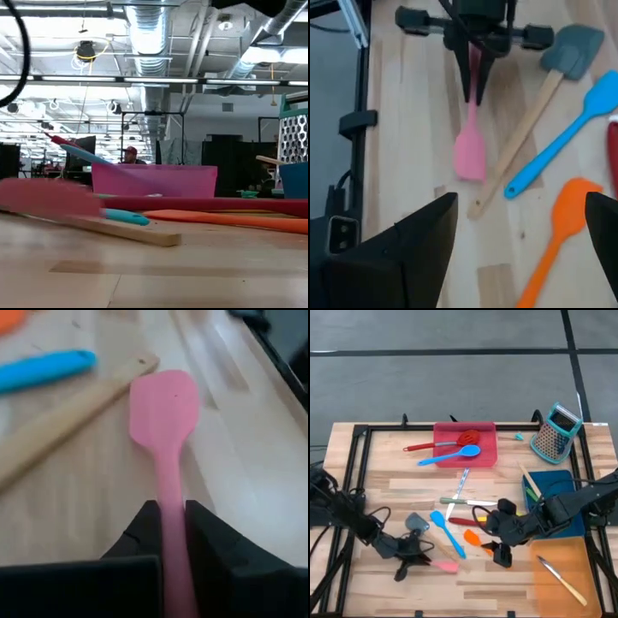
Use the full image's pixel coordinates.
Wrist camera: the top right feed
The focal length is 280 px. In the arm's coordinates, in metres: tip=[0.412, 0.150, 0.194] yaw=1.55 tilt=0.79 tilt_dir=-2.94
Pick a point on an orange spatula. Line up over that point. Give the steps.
Orange spatula: pixel (563, 224)
Going straight down, the gripper lands at: (546, 246)
Gap right in the image ~ 0.019 m
Gap up in the image ~ 0.022 m
Image right, in the arm's axes = (cos(yaw), sin(yaw)) = (cos(1.55), sin(1.55)) = (0.021, 1.000)
Image up, in the arm's axes = (-sin(yaw), cos(yaw)) = (-1.000, 0.021)
Move = gap right * image right + gap up * image up = 0.019 * (0.021, 1.000) + 0.022 * (-1.000, 0.021) = (-0.022, 0.019) m
New position = tip + move = (0.412, 0.150) + (-0.022, 0.019) = (0.390, 0.169) m
Length of the move = sqrt((-0.022)**2 + 0.019**2) = 0.029 m
Lined up to begin with (within 0.02 m)? 0.029 >= 0.02, so no
